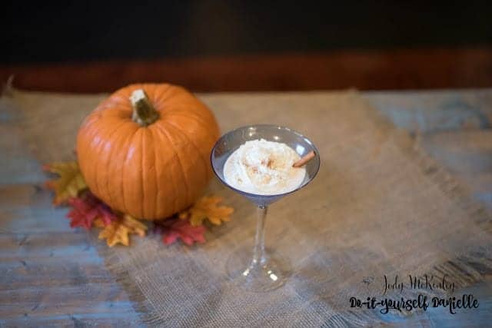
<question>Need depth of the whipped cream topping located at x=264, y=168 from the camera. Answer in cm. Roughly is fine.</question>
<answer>82 centimeters</answer>
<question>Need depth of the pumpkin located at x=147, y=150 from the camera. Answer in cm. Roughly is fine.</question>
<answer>88 centimeters</answer>
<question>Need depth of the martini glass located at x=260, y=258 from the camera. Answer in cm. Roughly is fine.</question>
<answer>90 centimeters</answer>
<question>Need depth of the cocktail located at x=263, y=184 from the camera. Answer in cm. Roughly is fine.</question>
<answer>81 centimeters</answer>
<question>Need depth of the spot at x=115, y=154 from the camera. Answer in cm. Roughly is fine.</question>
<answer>88 centimeters</answer>
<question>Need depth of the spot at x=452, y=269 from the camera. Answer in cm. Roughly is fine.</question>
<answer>89 centimeters</answer>
